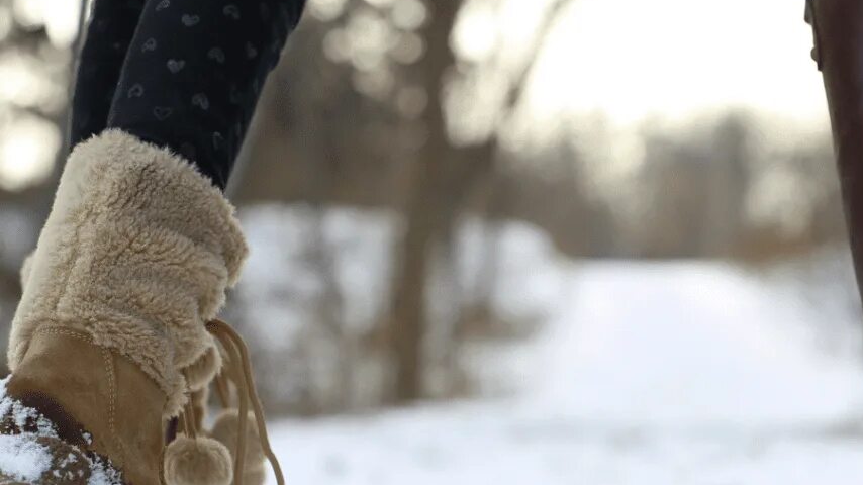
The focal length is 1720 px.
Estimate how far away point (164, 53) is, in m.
1.063
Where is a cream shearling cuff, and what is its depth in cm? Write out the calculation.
Position in the image: (133, 260)
Edge pixels: (131, 136), (167, 415)
Size in pixels = √((167 - 131)² + (415 - 136)²) = 281 px
Real size ≈ 17.2 cm
Distance = focal length · real size / size in pixels = 1720 · 17.2 / 281 = 105.3 cm
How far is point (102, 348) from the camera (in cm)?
103.0
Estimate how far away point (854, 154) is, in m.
1.105
